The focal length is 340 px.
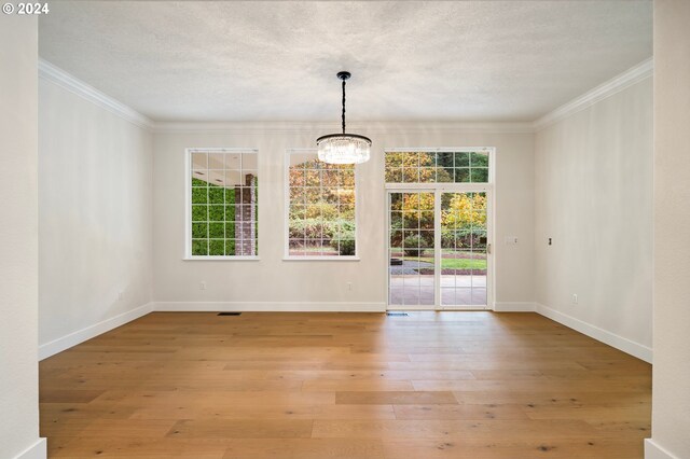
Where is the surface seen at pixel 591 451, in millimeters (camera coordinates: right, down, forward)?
(1436, 1298, 2010)

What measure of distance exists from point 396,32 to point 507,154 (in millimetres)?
3351

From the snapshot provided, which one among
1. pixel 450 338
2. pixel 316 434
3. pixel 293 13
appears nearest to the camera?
pixel 316 434

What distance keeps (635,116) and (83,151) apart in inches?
241

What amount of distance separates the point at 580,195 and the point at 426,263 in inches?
88.9

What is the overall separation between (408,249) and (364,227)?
78 cm

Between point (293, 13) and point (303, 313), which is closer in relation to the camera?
point (293, 13)

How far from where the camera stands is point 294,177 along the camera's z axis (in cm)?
555

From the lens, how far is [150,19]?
272 centimetres

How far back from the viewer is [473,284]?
18.1ft

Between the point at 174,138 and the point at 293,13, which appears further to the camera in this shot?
the point at 174,138

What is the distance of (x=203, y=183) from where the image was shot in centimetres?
557

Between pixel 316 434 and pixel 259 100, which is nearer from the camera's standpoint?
pixel 316 434

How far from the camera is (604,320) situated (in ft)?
13.1

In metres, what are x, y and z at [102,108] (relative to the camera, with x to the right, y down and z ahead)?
(-3.04, -1.53, 4.34)

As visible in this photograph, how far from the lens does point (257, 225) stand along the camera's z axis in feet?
18.1

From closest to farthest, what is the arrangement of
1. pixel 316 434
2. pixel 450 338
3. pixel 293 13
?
pixel 316 434, pixel 293 13, pixel 450 338

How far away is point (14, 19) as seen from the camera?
1.78m

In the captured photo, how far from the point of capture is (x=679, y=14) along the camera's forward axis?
5.85ft

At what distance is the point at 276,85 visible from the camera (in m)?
3.90

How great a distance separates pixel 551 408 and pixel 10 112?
378 centimetres

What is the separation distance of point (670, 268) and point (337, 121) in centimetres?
434

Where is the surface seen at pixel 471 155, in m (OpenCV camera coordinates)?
(2.04, -1.19, 5.55)
